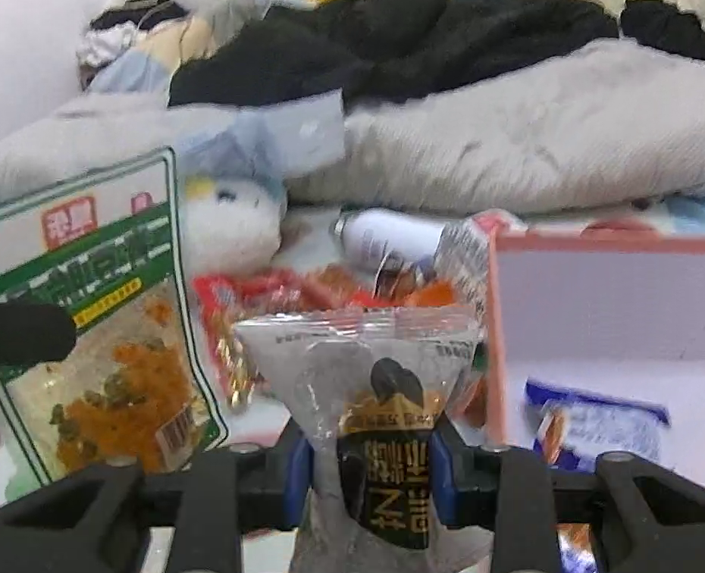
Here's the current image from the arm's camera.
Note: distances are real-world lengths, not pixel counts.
How far is it from point [665, 48] over to point [167, 19]? ~167 centimeters
How far do you reckon point [403, 71] is from point [681, 46]? ~90 centimeters
Pick the farther one: point [665, 48] or point [167, 19]. Point [167, 19]
Using depth, how far is point [239, 430] from point [568, 87]? ~63 centimeters
Figure out whether point [618, 265] or point [568, 87] is nearer the camera. Point [618, 265]
Tell me the distance from the viewpoint to point [403, 71]. ~75 centimeters
Where along the depth axis is point [239, 430], counting from the camera? ~41 centimeters
Let me know the depth of point [681, 46]. ~114 centimeters
